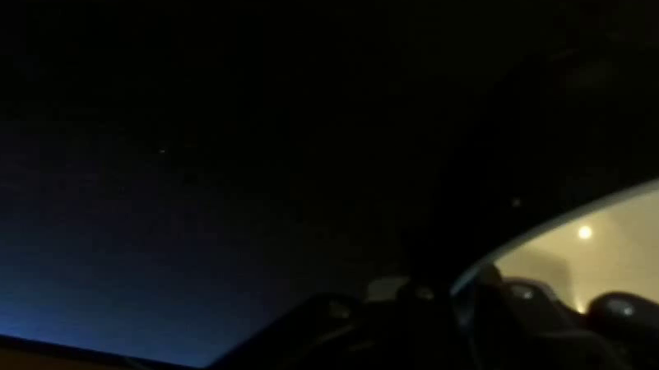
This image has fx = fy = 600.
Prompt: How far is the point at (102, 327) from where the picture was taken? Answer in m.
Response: Somewhere near 0.421 m.

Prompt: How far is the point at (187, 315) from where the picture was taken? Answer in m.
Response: Somewhere near 0.420 m.

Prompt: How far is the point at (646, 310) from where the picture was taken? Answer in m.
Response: Somewhere near 0.118 m.

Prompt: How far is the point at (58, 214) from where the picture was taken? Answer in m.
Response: Somewhere near 0.362 m.

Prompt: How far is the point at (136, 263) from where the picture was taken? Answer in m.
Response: Somewhere near 0.391 m.

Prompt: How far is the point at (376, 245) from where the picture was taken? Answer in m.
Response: Somewhere near 0.397 m.

